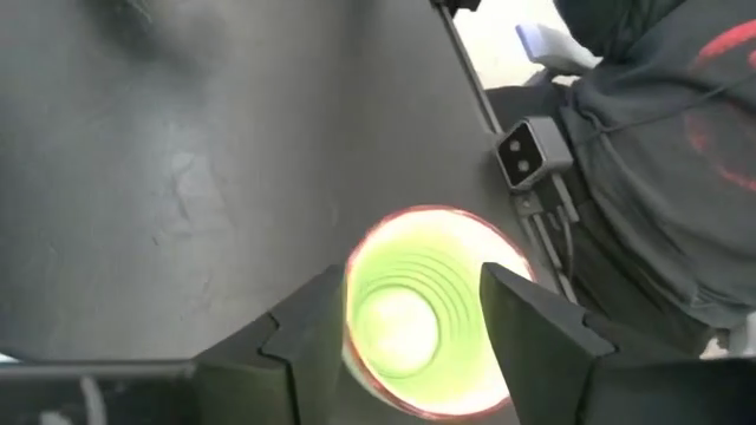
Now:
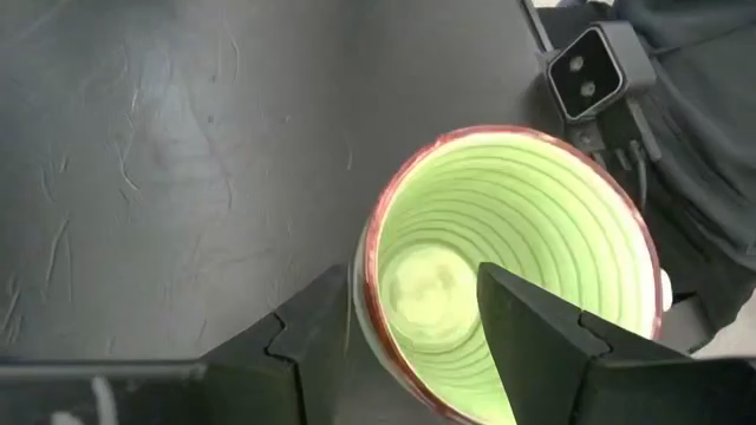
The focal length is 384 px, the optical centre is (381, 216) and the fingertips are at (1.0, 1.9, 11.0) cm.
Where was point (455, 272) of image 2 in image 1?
[419, 311]
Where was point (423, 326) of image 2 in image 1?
[393, 355]
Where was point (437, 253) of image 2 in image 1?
[404, 295]
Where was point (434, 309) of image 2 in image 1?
[401, 341]
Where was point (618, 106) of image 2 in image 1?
[547, 180]
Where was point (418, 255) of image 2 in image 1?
[389, 296]
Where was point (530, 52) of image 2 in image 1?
[482, 133]
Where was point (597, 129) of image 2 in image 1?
[535, 195]
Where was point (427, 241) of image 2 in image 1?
[395, 286]
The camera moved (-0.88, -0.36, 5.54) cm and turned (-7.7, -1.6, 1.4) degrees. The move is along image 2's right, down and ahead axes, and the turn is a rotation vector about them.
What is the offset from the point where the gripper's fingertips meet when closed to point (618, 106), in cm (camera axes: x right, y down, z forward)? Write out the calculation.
Match in image 1: (547, 180)
Lens distortion: small
Without the rotation = (547, 180) rotated by (7.7, 1.6, -1.4) degrees = (562, 122)
Parallax in x = 562 − 618 = -56 px
Pixels from centre = 562 − 381 = 181 px
Depth = (focal length × move right − pixels from centre × move ahead) / parallax = (384 × (-0.88) − 181 × 5.54) / (-56) = (-337.92 − 1002.74) / (-56) = -1340.66 / (-56) = 23.9 cm
Right of the camera ≈ 15.0 cm
Down from the camera ≈ -6.9 cm
Offset = (right, down, depth) − fingertips = (15.0, -6.9, 23.9) − (1.0, 1.9, 11.0) = (14.0, -8.8, 12.9) cm
If I closed now, would that point be between the fingertips? no
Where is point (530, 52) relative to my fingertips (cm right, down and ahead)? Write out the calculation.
Match in image 1: (482, 133)
Lens distortion: small
Without the rotation = (482, 133) rotated by (7.7, 1.6, -1.4) degrees = (495, 73)
Parallax in x = 495 − 530 = -35 px
Pixels from centre = 495 − 381 = 114 px
Depth = (focal length × move right − pixels from centre × move ahead) / parallax = (384 × (-0.88) − 114 × 5.54) / (-35) = (-337.92 − 631.56) / (-35) = -969.48 / (-35) = 27.7 cm
Right of the camera ≈ 10.9 cm
Down from the camera ≈ -12.0 cm
Offset = (right, down, depth) − fingertips = (10.9, -12.0, 27.7) − (1.0, 1.9, 11.0) = (9.9, -13.9, 16.7) cm
If I closed now, would that point be between the fingertips? no
